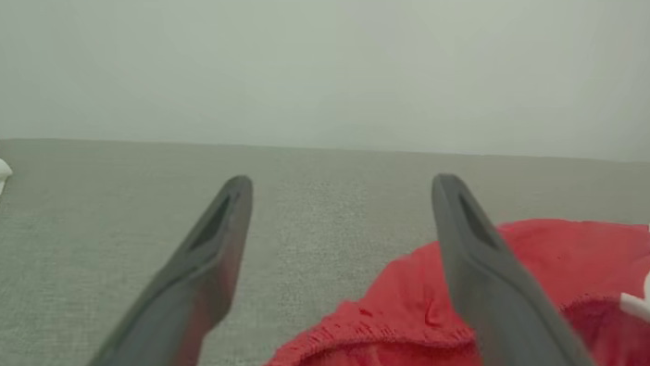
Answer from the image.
Which is the closer of the two, the spot at [406, 160] or the spot at [52, 223]? Tell me briefly. That's the spot at [52, 223].
Which is the closer of the two, the spot at [424, 170] or the spot at [553, 138]? Tell me briefly. That's the spot at [424, 170].
Which is the closer of the two, the spot at [271, 130] or the spot at [211, 150]? Tell me briefly. That's the spot at [211, 150].
What's the depth to the spot at [509, 292] (millimeters)? Roughly is fine. Tell me briefly. I'd estimate 75 millimeters.
how far the spot at [52, 223] from the spot at [211, 150]
In millimeters, please. Roughly is fine. Tell me briefly. Somewhere around 166 millimeters.
